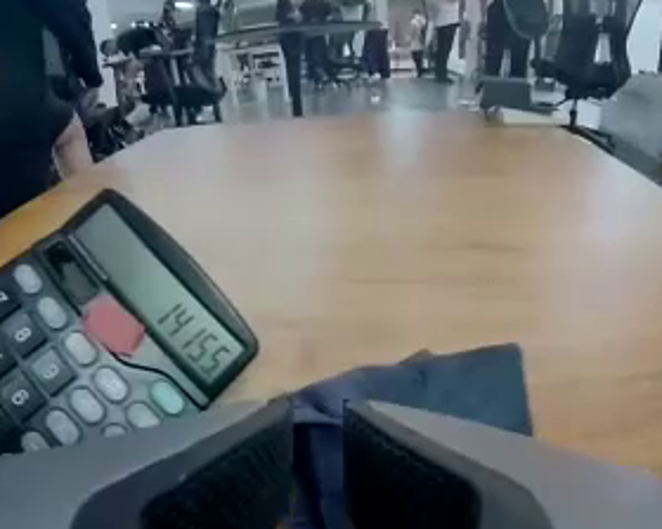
Range to the point at (17, 232)? 41.1cm
Depth estimate for the point at (398, 237), please. 33.4cm
What distance separates the point at (592, 93) from the camera? 161.7cm
Between the point at (138, 190) and the point at (398, 237), what's the distance? 41.5cm
camera distance: the point at (263, 180) less than the point at (251, 383)? (Y/N) N
What distance separates the point at (575, 376) from the point at (592, 93)? 220.6cm
Camera-to-point at (138, 190) range? 50.7cm
how far between the point at (17, 232) and the point at (263, 180) 37.5cm
